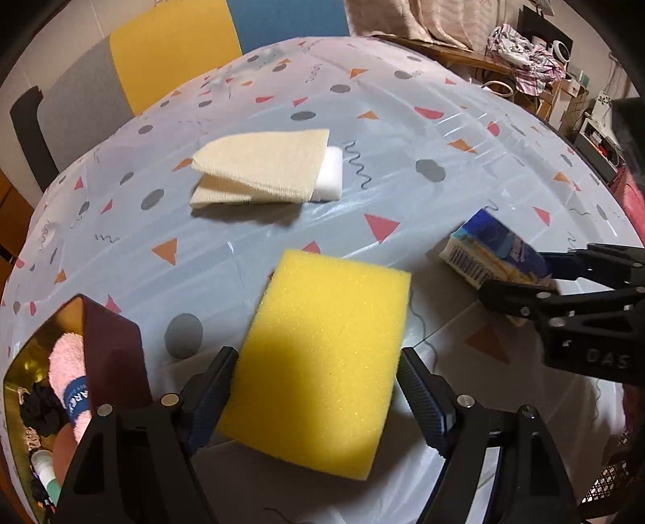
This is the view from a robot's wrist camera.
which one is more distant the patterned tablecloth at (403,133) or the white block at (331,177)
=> Farther: the patterned tablecloth
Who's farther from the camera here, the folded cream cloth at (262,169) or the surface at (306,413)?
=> The farther one is the folded cream cloth at (262,169).
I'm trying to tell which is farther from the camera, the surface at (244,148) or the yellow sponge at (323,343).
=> The surface at (244,148), by depth.
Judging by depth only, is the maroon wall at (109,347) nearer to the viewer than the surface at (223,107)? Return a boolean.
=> true
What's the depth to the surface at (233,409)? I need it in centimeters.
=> Depth: 9.2 cm.
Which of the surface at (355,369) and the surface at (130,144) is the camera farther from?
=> Farther: the surface at (130,144)
